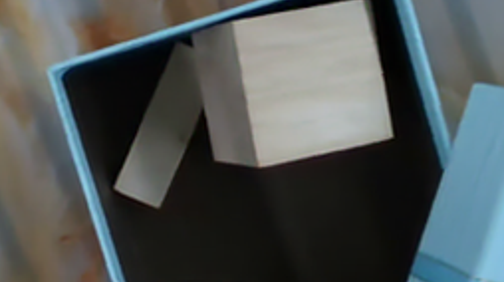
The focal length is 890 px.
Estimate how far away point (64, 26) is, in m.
0.427
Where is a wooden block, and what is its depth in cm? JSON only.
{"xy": [284, 64], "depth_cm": 35.6}
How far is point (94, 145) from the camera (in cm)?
41.9
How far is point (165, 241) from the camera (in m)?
0.427
